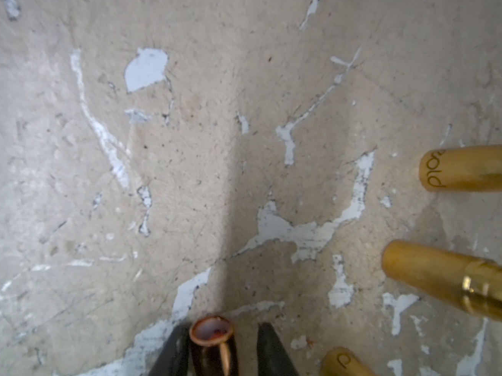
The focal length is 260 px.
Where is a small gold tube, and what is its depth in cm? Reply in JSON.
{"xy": [432, 265], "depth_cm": 10.0}
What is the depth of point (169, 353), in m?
0.08
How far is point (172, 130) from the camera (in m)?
0.09
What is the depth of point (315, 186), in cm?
11.0
